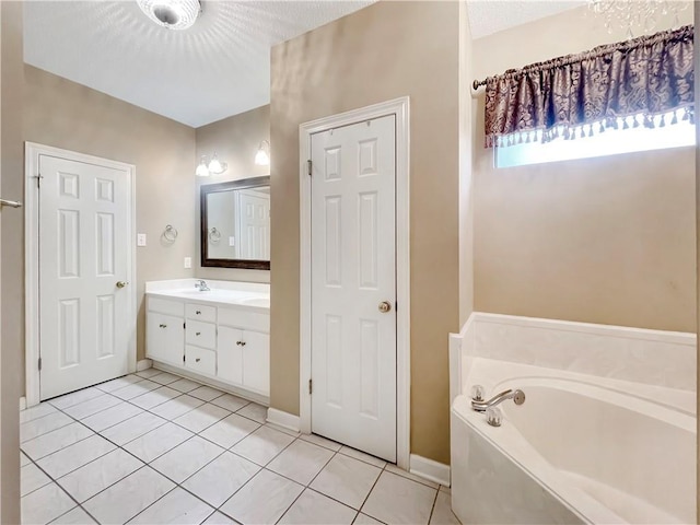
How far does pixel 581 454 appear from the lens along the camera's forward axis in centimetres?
147

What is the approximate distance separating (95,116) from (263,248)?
1.83 m

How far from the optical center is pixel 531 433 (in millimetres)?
1534

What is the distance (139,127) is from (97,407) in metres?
2.50

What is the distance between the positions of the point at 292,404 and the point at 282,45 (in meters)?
2.42

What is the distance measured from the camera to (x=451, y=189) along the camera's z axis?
5.05ft

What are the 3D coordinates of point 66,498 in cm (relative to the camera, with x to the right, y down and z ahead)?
(-136, 113, 146)

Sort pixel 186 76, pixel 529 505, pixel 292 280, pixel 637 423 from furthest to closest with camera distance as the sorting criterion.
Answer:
pixel 186 76 → pixel 292 280 → pixel 637 423 → pixel 529 505

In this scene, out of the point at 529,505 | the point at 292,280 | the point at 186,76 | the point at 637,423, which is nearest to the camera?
the point at 529,505

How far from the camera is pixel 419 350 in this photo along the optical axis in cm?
163

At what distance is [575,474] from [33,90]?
14.1 ft

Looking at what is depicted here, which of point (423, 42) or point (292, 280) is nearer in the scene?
point (423, 42)

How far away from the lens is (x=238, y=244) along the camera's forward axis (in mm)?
3076

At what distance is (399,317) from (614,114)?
5.01 feet

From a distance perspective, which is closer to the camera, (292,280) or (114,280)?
(292,280)

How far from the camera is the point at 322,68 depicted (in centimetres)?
191

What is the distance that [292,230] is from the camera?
2000 mm

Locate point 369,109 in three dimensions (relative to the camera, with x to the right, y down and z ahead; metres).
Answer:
(0.11, -0.87, 1.73)

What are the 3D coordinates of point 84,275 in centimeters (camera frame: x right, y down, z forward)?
(-227, 11, 260)

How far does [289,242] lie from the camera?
202cm

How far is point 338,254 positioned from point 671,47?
6.28ft

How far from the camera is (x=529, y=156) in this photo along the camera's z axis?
1.88 meters

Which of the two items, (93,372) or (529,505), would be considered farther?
(93,372)
